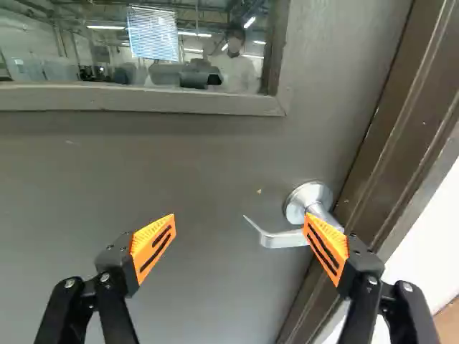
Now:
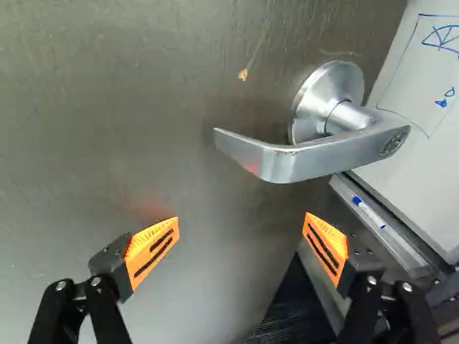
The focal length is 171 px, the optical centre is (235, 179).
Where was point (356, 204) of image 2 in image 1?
hidden
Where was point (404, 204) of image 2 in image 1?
hidden
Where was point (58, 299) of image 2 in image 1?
on the gripper
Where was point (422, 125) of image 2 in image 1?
hidden
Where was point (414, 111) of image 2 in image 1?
hidden
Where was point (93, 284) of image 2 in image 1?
on the gripper
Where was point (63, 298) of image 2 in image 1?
on the gripper
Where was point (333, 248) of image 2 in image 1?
on the gripper
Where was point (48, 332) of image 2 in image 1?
on the gripper
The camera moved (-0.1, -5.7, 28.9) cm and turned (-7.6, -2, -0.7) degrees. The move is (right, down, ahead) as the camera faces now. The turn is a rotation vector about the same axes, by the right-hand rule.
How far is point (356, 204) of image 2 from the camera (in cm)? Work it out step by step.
Match in image 1: hidden, so can't triangulate
Depth ≈ 55.6 cm
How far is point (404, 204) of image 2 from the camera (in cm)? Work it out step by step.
Match in image 1: hidden, so can't triangulate
Depth ≈ 46.4 cm
